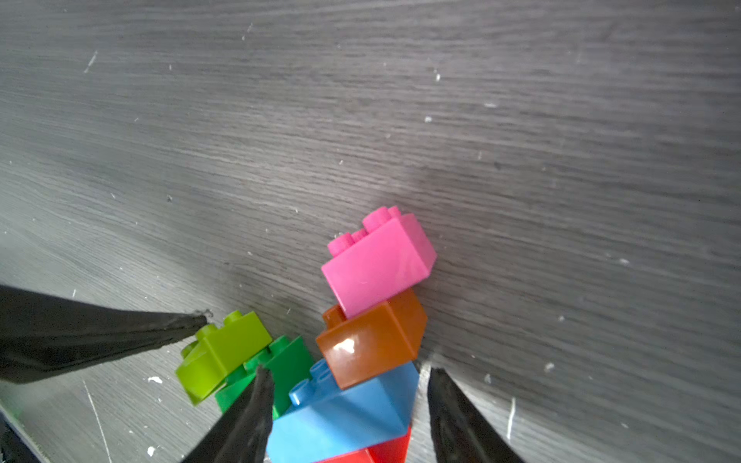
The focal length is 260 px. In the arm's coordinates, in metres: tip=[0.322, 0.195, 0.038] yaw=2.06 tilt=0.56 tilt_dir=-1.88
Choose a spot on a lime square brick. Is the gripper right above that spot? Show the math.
Lime square brick: pixel (222, 348)
Spot straight below the gripper: (381, 349)
Gap right in the image ~ -0.065 m
Gap up in the image ~ 0.001 m
Image right, in the arm's axes = (cos(yaw), sin(yaw)) = (cos(2.06), sin(2.06)) = (-0.470, 0.883)
Image up, in the arm's axes = (-sin(yaw), cos(yaw)) = (-0.883, -0.470)
Move = gap right * image right + gap up * image up = -0.065 * (-0.470, 0.883) + 0.001 * (-0.883, -0.470) = (0.030, -0.058) m
New position = tip + move = (0.322, 0.195) + (0.030, -0.058) = (0.352, 0.137) m
Length of the move = sqrt(0.030**2 + (-0.058)**2) = 0.065 m
Lined up (within 0.02 m)? 0.065 >= 0.02, so no
